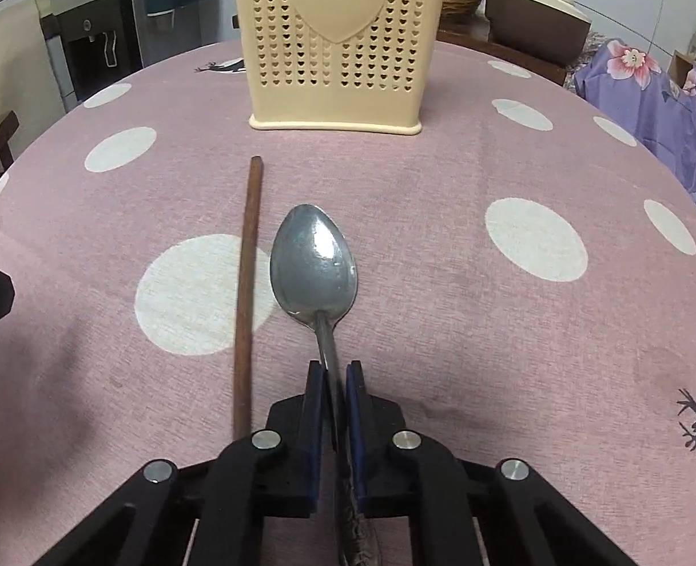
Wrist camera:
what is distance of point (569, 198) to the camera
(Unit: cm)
21.5 centimetres.
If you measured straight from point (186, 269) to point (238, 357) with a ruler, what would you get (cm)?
About 5.7 centimetres, straight-line.
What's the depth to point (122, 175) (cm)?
It's about 20.8 centimetres away.
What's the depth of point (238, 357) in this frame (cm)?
It's 13.2 centimetres away.
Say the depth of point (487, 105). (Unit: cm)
Point (487, 105) sits about 30.3 centimetres away.
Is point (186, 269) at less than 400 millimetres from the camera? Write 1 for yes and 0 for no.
1
